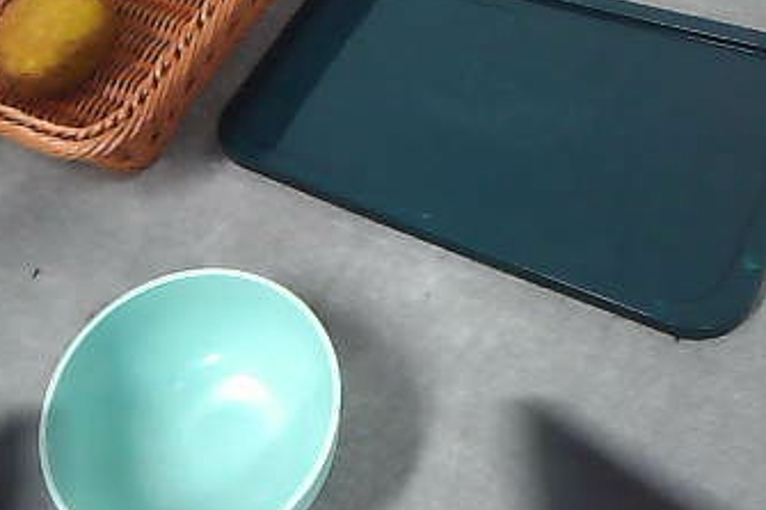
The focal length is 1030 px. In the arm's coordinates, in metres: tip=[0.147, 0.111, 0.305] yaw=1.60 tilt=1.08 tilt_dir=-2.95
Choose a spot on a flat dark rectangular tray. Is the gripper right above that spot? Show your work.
Flat dark rectangular tray: at (531, 131)
Spot straight below the gripper: below the picture
Error right in the picture ≈ 0.046 m
Error up in the picture ≈ 0.278 m
Picture right, in the arm's axes = (cos(yaw), sin(yaw)) = (cos(1.60), sin(1.60)) = (-0.029, 1.000)
Picture up, in the arm's axes = (-sin(yaw), cos(yaw)) = (-1.000, -0.029)
Move = error right × picture right + error up × picture up = 0.046 × (-0.029, 1.000) + 0.278 × (-1.000, -0.029) = (-0.279, 0.038) m
Target = tip + move = (0.147, 0.111) + (-0.279, 0.038) = (-0.132, 0.149) m
Length of the move = √((-0.279)² + 0.038²) = 0.282 m
Lined up (within 0.02 m)? 0.282 ≥ 0.02, so no
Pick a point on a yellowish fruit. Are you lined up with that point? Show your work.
Yellowish fruit: at (53, 33)
Spot straight below the gripper: below the picture
Error right in the picture ≈ -0.183 m
Error up in the picture ≈ 0.344 m
Picture right, in the arm's axes = (cos(yaw), sin(yaw)) = (cos(1.60), sin(1.60)) = (-0.029, 1.000)
Picture up, in the arm's axes = (-sin(yaw), cos(yaw)) = (-1.000, -0.029)
Move = error right × picture right + error up × picture up = -0.183 × (-0.029, 1.000) + 0.344 × (-1.000, -0.029) = (-0.339, -0.193) m
Target = tip + move = (0.147, 0.111) + (-0.339, -0.193) = (-0.192, -0.082) m
Length of the move = √((-0.339)² + (-0.193)²) = 0.390 m
Lined up (within 0.02 m)? 0.390 ≥ 0.02, so no
